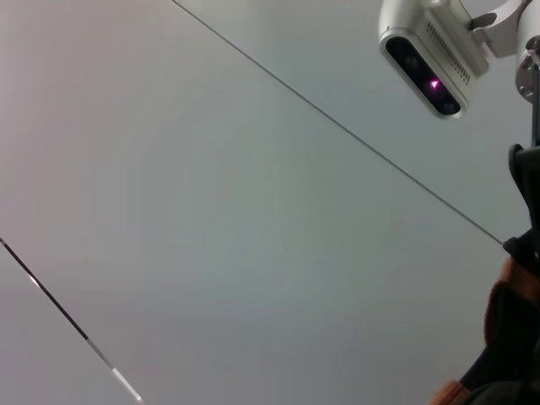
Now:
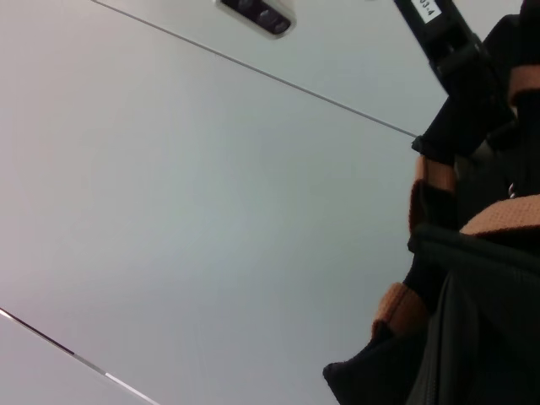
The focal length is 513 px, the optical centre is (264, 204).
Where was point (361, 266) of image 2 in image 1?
[405, 349]
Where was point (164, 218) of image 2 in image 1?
[222, 245]
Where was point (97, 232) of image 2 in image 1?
[155, 241]
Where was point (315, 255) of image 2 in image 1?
[361, 324]
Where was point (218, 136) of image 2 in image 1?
[292, 181]
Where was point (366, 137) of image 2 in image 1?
[439, 221]
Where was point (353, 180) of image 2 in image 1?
[416, 260]
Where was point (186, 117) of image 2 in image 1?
[267, 156]
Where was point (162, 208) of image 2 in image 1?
[222, 235]
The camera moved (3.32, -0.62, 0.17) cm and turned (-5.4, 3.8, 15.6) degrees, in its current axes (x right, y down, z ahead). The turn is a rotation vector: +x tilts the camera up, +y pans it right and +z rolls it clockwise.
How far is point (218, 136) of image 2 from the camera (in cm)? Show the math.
In image 1: (292, 181)
Lens distortion: small
With the camera's turn undone = (292, 181) rotated by (5.4, -3.8, -15.6) degrees = (245, 131)
Parallax in x = 245 − 218 = 27 px
Pixels from centre = 245 − 264 = -19 px
Depth = (focal length × move right − pixels from centre × move ahead) / parallax = (513 × 3.32 − (-19) × 0.17) / 27 = (1703.16 − (-3.23)) / 27 = 1706.39 / 27 = 63.2 cm
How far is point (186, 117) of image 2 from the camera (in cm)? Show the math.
In image 1: (267, 156)
Lens distortion: small
With the camera's turn undone = (267, 156) rotated by (5.4, -3.8, -15.6) degrees = (213, 113)
Parallax in x = 213 − 186 = 27 px
Pixels from centre = 213 − 264 = -51 px
Depth = (focal length × move right − pixels from centre × move ahead) / parallax = (513 × 3.32 − (-51) × 0.17) / 27 = (1703.16 − (-8.67)) / 27 = 1711.83 / 27 = 63.4 cm
